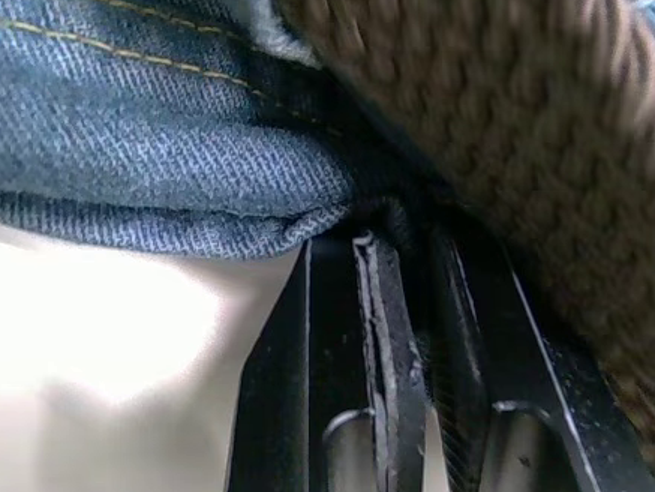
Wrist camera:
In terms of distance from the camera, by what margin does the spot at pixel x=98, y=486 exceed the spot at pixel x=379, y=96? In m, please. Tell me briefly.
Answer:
The gap is 0.020 metres.
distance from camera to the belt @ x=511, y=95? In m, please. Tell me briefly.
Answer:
I'd estimate 0.054 metres.
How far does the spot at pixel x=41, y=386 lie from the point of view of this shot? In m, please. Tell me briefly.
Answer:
About 0.083 metres.
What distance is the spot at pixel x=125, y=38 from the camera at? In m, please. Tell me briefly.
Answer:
The spot at pixel x=125, y=38 sits about 0.068 metres away.
